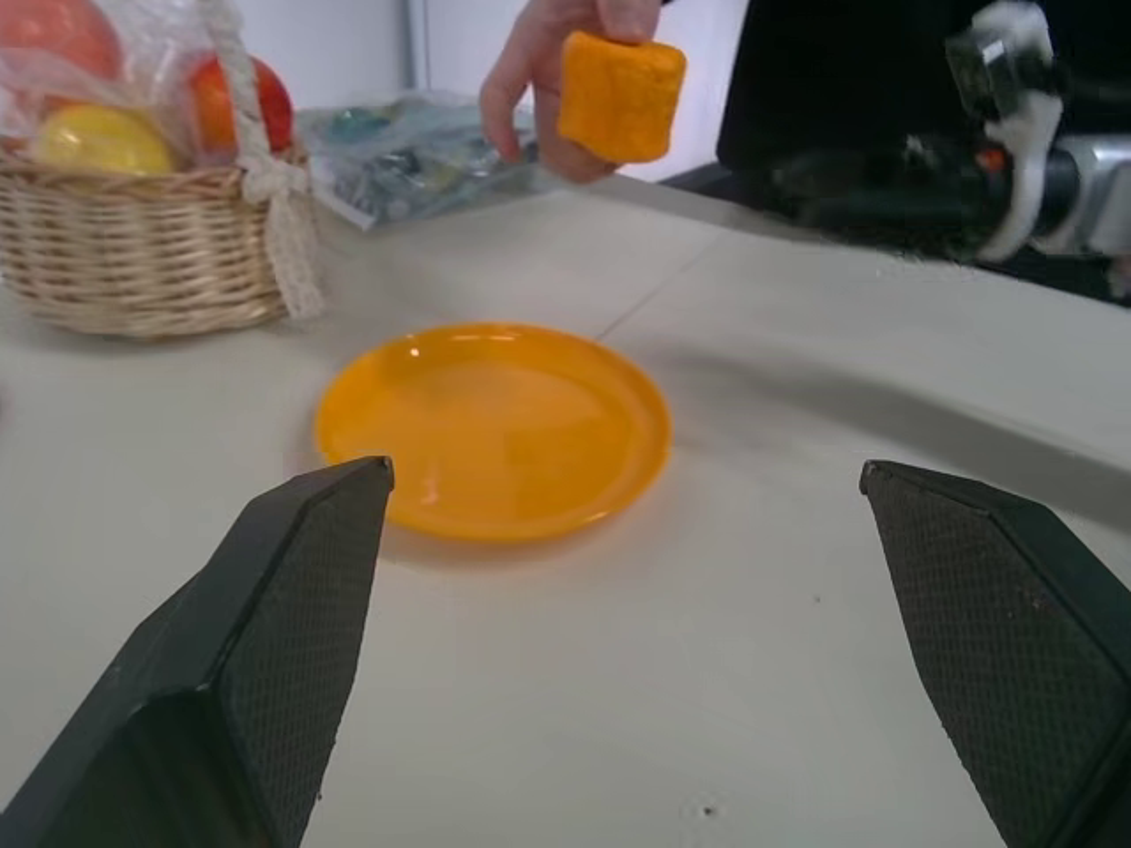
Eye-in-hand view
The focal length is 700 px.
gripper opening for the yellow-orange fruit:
5.5 centimetres
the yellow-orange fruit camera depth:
32.7 centimetres
